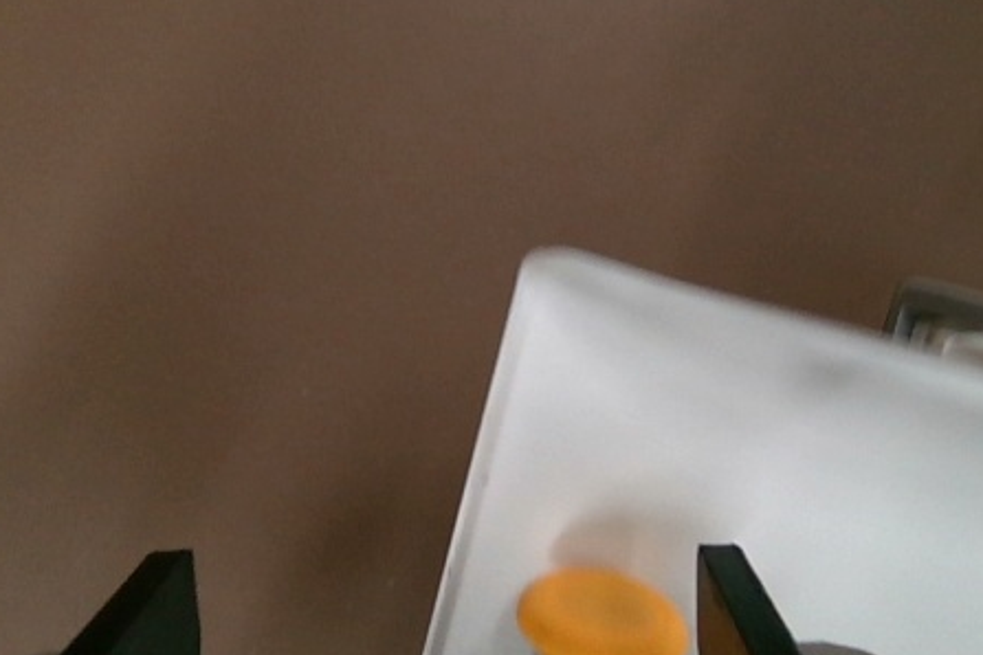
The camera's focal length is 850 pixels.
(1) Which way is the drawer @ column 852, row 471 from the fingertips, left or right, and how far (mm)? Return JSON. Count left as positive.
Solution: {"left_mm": -90}
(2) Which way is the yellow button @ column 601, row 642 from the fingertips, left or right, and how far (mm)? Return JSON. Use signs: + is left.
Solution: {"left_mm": -33}
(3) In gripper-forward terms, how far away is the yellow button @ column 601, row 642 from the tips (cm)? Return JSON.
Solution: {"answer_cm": 2.3}
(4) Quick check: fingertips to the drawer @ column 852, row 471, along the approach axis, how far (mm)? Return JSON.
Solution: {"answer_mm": 30}
